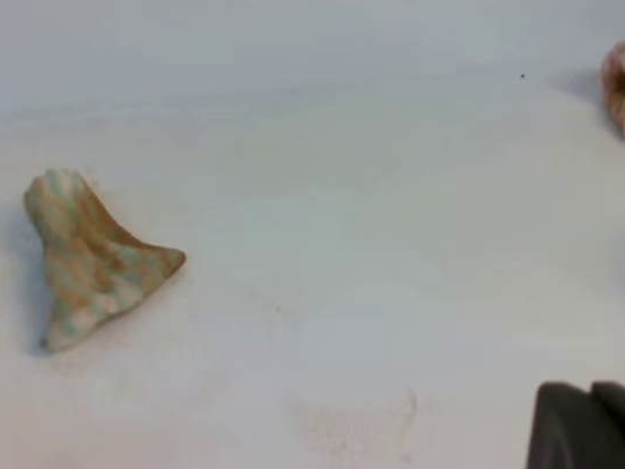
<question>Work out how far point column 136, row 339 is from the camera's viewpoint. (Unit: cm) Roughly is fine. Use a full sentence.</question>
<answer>In camera coordinates, point column 136, row 339 has a depth of 35 cm.</answer>
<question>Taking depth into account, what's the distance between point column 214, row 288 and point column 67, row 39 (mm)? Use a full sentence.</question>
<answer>The distance from point column 214, row 288 to point column 67, row 39 is 268 mm.</answer>
